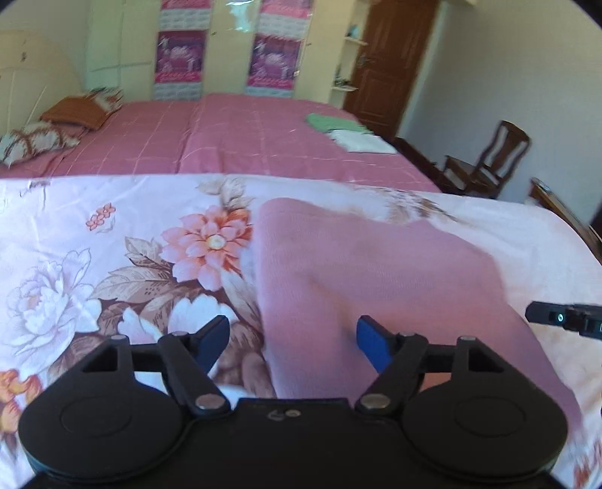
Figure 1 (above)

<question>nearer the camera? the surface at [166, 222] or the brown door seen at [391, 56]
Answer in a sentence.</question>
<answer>In the depth comparison of the surface at [166, 222] and the brown door seen at [391, 56], the closer one is the surface at [166, 222].</answer>
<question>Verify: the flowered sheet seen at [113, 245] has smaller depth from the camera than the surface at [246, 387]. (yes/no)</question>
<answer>no</answer>
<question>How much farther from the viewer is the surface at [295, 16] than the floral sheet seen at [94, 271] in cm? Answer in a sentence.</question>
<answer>The surface at [295, 16] is more remote from the camera than the floral sheet seen at [94, 271] by 136.2 cm.</answer>
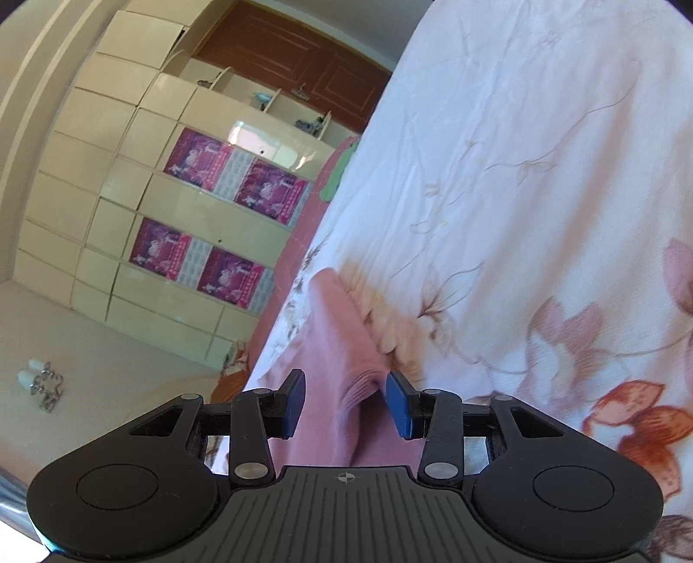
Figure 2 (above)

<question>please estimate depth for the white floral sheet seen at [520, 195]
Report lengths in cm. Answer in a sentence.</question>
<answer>From where the picture was taken, the white floral sheet seen at [520, 195] is about 15.4 cm away.</answer>
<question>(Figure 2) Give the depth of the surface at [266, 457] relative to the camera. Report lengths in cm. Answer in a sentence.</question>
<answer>Looking through the camera, the surface at [266, 457] is about 6.0 cm away.</answer>
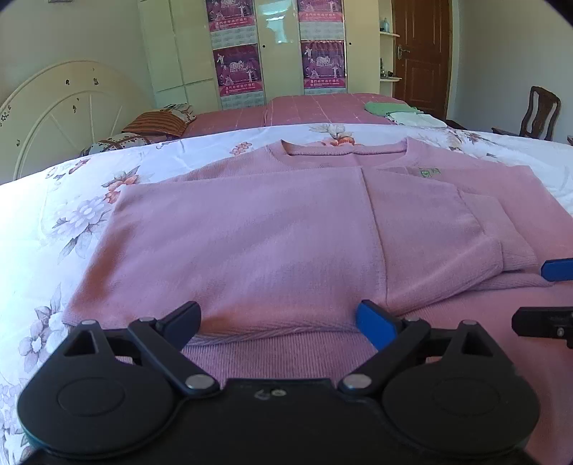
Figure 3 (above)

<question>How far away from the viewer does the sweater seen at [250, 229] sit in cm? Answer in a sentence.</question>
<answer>From the viewpoint of this photo, the sweater seen at [250, 229] is 19.1 cm away.</answer>
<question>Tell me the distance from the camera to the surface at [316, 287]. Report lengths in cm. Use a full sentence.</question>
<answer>The distance from the camera to the surface at [316, 287] comes out to 14.8 cm.</answer>
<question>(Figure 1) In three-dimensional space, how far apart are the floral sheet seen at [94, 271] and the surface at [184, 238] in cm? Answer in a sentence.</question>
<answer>The distance separating the floral sheet seen at [94, 271] and the surface at [184, 238] is roughly 8.3 cm.</answer>
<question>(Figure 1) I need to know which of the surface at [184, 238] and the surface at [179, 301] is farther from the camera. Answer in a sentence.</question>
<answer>In terms of distance to the camera, between the surface at [184, 238] and the surface at [179, 301] the larger belongs to the surface at [184, 238].</answer>
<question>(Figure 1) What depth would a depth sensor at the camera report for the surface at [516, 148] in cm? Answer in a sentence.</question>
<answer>The camera sees the surface at [516, 148] at a depth of 160.2 cm.</answer>
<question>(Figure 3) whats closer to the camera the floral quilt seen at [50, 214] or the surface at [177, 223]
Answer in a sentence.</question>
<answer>Looking at the floral quilt seen at [50, 214] and the surface at [177, 223], the camera sits closer to the surface at [177, 223].</answer>
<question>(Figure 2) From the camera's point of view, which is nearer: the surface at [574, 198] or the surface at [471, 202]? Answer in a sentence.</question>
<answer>In the comparison between the surface at [574, 198] and the surface at [471, 202], the closer to the camera is the surface at [574, 198].</answer>
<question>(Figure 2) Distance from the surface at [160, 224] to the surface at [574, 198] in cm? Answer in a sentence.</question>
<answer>The surface at [574, 198] and the surface at [160, 224] are 253.5 cm apart.</answer>
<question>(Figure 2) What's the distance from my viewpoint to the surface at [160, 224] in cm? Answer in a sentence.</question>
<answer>The distance from the camera to the surface at [160, 224] is 209.0 cm.</answer>
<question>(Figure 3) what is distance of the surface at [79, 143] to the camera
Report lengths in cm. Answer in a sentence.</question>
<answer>Measured from the camera, the surface at [79, 143] is 98.8 cm away.</answer>
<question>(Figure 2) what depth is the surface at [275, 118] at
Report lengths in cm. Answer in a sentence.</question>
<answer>The surface at [275, 118] lies at roughly 214.1 cm from the camera.</answer>
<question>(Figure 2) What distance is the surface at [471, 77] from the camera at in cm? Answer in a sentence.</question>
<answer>Measured from the camera, the surface at [471, 77] is 23.3 cm away.</answer>
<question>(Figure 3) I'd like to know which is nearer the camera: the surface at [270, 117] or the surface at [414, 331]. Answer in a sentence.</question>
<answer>The surface at [270, 117] and the surface at [414, 331] differ in depth, and the closer of them is the surface at [414, 331].</answer>
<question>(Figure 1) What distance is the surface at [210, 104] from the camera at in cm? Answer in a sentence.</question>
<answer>Measured from the camera, the surface at [210, 104] is 129.0 cm away.</answer>
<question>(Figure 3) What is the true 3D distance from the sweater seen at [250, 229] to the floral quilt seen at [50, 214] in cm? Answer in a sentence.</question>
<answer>Measured in 3D, the distance from the sweater seen at [250, 229] to the floral quilt seen at [50, 214] is 29.6 cm.</answer>
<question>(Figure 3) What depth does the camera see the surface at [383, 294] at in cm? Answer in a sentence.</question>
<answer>Judging by eye, the surface at [383, 294] is 14.1 cm from the camera.</answer>
